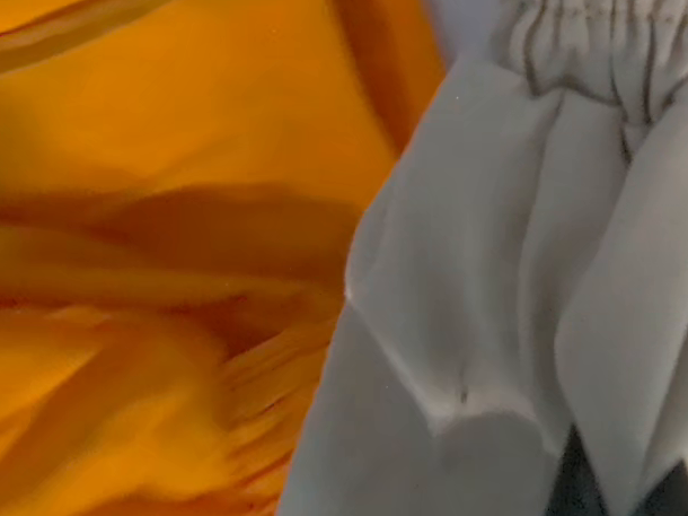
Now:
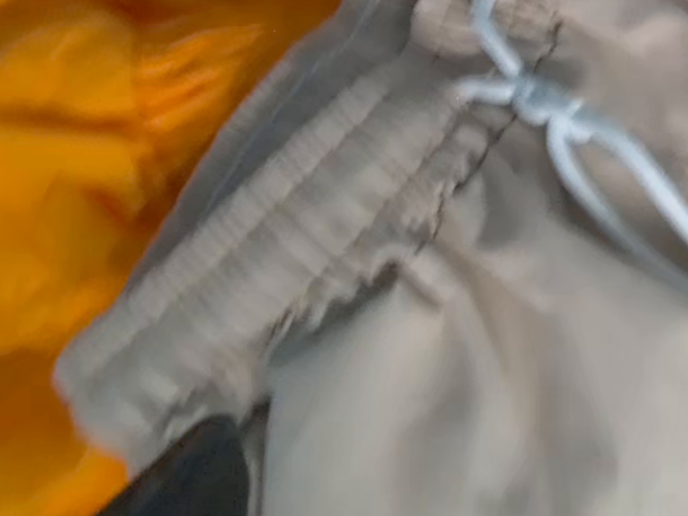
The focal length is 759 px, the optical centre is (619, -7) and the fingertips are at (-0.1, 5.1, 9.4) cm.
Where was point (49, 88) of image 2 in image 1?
[140, 473]
